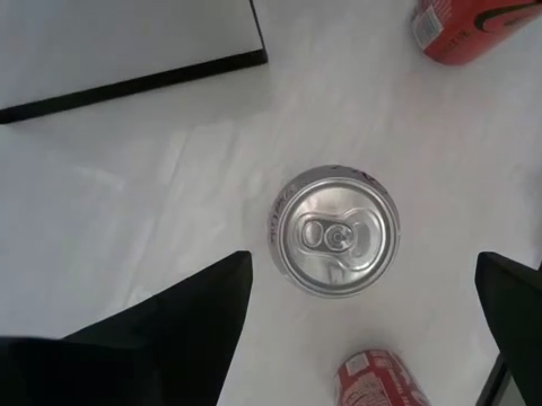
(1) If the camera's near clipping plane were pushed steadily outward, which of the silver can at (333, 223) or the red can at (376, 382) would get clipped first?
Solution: The silver can.
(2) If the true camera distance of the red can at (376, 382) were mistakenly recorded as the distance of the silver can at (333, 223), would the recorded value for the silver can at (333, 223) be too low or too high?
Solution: Too high.
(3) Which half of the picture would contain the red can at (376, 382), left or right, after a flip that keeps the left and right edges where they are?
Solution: Right.
